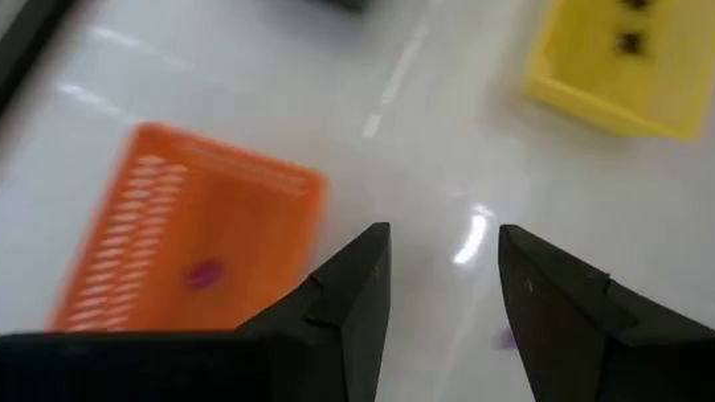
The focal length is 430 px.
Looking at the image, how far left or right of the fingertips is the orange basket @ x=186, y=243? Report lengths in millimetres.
157 millimetres left
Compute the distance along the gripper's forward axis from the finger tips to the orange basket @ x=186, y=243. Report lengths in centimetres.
15.0 centimetres
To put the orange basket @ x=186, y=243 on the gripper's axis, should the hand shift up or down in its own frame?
down
